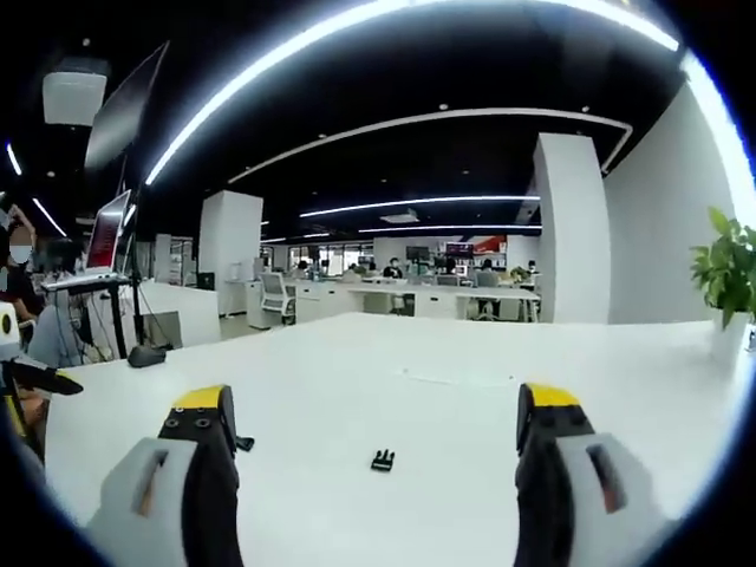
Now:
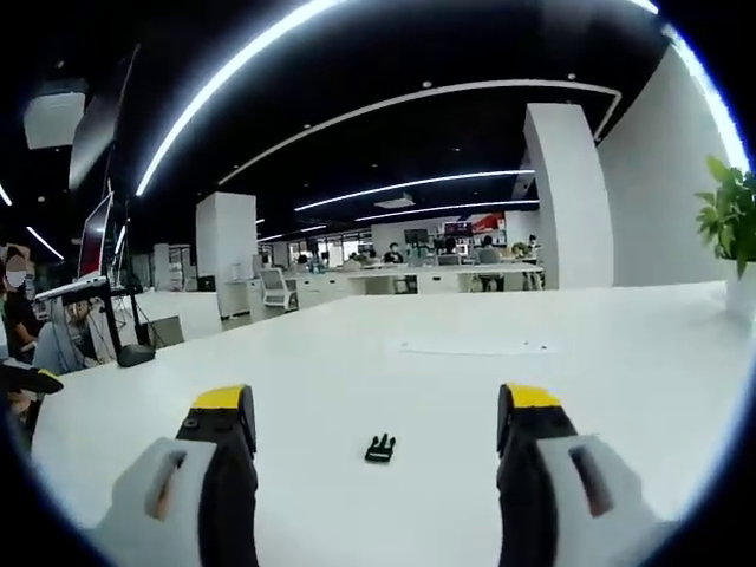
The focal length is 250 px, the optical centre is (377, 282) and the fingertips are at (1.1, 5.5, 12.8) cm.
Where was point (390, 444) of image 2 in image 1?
[390, 458]
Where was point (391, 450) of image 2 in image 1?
[392, 462]
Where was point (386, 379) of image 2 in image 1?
[387, 403]
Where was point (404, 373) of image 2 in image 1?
[402, 399]
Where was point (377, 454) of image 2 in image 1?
[381, 464]
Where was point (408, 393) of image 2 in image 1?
[405, 416]
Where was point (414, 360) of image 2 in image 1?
[411, 387]
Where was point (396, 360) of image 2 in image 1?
[397, 384]
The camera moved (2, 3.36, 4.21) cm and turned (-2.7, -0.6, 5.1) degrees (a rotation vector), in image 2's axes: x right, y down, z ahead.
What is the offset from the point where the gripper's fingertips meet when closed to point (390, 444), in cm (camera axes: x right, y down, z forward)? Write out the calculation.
Same point in image 1: (390, 458)
Lens distortion: too large to triangulate
Depth: about 16.8 cm
Right of the camera: about 1.0 cm
Down from the camera: about 12.8 cm
Offset = (right, down, depth) - fingertips = (1.0, 12.8, 16.8) - (1.1, 5.5, 12.8) = (-0.1, 7.3, 4.0) cm
Is that point where the fingertips would close? no
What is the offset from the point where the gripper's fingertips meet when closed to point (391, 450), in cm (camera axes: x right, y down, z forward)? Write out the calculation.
Same point in image 1: (392, 462)
Lens distortion: too large to triangulate
Depth: about 16.1 cm
Right of the camera: about 1.1 cm
Down from the camera: about 13.0 cm
Offset = (right, down, depth) - fingertips = (1.1, 13.0, 16.1) - (1.1, 5.5, 12.8) = (0.0, 7.5, 3.3) cm
Is that point where the fingertips would close? no
